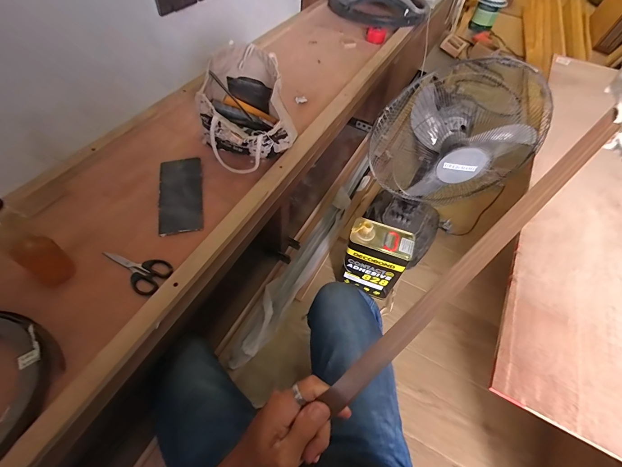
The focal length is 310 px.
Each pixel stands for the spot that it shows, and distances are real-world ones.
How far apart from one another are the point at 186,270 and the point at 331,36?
106.4cm

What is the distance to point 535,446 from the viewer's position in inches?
29.64

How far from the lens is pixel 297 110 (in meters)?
0.873

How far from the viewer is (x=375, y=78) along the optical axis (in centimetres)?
100.7

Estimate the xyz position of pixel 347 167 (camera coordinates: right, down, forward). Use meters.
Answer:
(0.147, -0.268, 1.255)

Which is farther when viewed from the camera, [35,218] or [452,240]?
[452,240]

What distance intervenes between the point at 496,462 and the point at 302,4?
5.394ft

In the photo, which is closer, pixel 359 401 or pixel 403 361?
pixel 359 401

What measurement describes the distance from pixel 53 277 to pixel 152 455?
44.3 cm

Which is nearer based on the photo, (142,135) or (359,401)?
(359,401)

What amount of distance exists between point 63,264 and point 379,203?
0.960m

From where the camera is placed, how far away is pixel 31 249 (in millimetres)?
485

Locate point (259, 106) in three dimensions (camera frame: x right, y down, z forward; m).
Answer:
(-0.124, -0.309, 0.753)

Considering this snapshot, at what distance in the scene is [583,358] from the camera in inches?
19.16

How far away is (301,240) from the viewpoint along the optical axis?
105.3 cm

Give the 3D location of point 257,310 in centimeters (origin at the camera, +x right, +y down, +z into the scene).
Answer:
(-15.8, 22.5, 90.8)

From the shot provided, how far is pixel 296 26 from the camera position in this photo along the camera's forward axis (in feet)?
3.912

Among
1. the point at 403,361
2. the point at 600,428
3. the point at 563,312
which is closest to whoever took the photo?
the point at 600,428

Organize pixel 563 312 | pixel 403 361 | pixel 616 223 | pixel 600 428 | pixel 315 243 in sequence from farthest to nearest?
pixel 315 243
pixel 403 361
pixel 616 223
pixel 563 312
pixel 600 428

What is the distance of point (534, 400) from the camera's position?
44.4 cm

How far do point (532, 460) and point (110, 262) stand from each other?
3.368ft

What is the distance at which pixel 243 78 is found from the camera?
27.64 inches

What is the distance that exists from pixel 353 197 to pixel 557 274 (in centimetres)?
73.3
